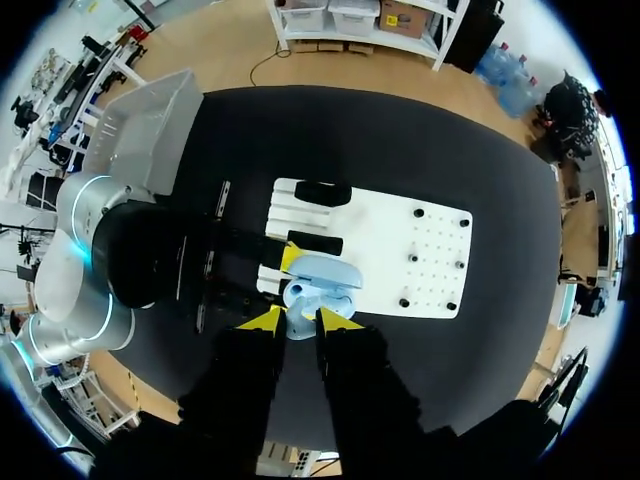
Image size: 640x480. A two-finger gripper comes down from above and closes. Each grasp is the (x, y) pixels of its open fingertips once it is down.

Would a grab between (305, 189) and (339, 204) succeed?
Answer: No

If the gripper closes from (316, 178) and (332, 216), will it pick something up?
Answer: Yes

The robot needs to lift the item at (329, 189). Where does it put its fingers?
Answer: [[318, 215], [326, 179]]

